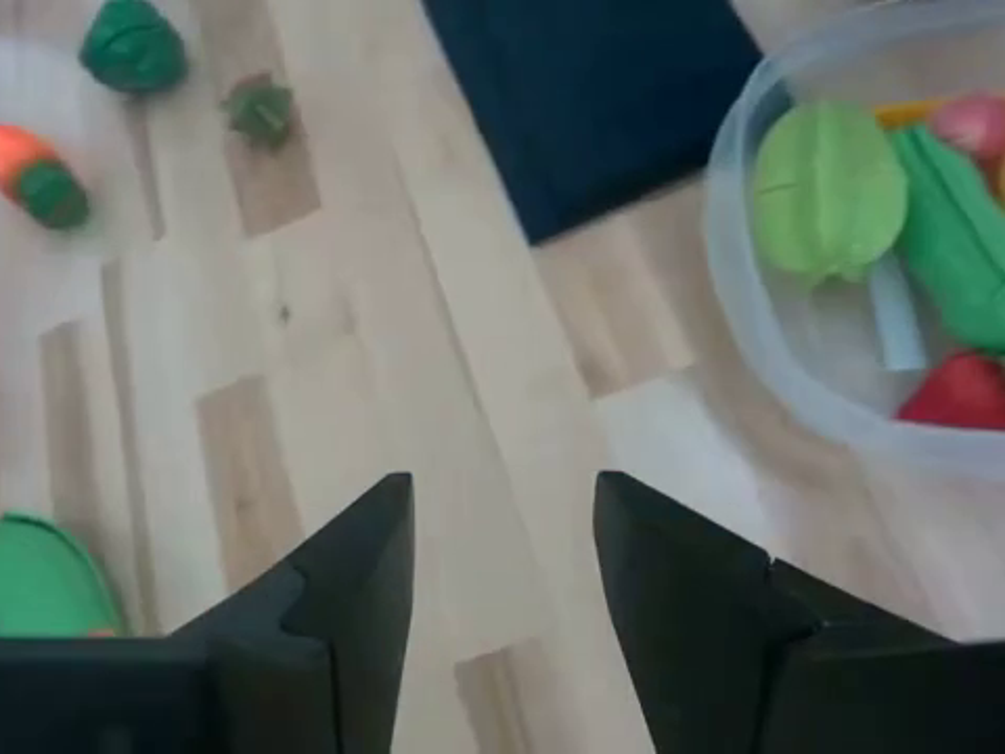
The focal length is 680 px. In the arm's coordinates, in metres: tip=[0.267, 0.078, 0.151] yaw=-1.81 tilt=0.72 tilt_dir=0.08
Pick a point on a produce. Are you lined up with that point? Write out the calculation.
Produce: pixel (828, 185)
Where the gripper would land if it went straight down: (585, 560)
Offset right in the image ~ 0.095 m
Offset up in the image ~ 0.122 m
Image right, in the arm's axes = (cos(yaw), sin(yaw)) = (cos(-1.81), sin(-1.81)) = (-0.237, -0.972)
Image up, in the arm's axes = (-sin(yaw), cos(yaw)) = (0.972, -0.237)
Move = offset right * image right + offset up * image up = 0.095 * (-0.237, -0.972) + 0.122 * (0.972, -0.237) = (0.096, -0.121) m
Goal = tip + move = (0.267, 0.078) + (0.096, -0.121) = (0.363, -0.043) m
Distance to move = sqrt(0.096**2 + (-0.121)**2) = 0.154 m
Lined up (within 0.02 m)? 0.154 >= 0.02, so no
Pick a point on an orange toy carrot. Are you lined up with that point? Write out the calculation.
Orange toy carrot: pixel (28, 170)
Where the gripper would land if it went straight down: (585, 560)
Offset right in the image ~ -0.282 m
Offset up in the image ~ 0.205 m
Image right, in the arm's axes = (cos(yaw), sin(yaw)) = (cos(-1.81), sin(-1.81)) = (-0.237, -0.972)
Image up, in the arm's axes = (-sin(yaw), cos(yaw)) = (0.972, -0.237)
Move = offset right * image right + offset up * image up = -0.282 * (-0.237, -0.972) + 0.205 * (0.972, -0.237) = (0.266, 0.226) m
Goal = tip + move = (0.267, 0.078) + (0.266, 0.226) = (0.533, 0.304) m
Distance to move = sqrt(0.266**2 + 0.226**2) = 0.349 m
Lined up (within 0.02 m)? 0.349 >= 0.02, so no
